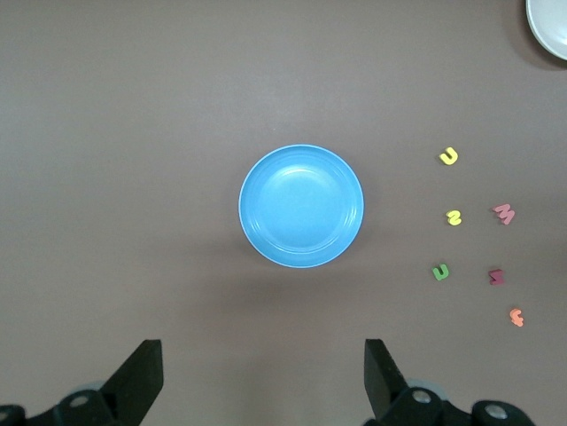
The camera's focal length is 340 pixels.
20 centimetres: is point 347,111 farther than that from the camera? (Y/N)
Y
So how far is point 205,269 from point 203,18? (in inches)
15.7 inches
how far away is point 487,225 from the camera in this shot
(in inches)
22.8 inches
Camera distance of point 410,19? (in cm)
52.8 centimetres
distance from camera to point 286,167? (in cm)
55.3 centimetres
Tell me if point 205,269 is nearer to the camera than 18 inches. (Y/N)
N
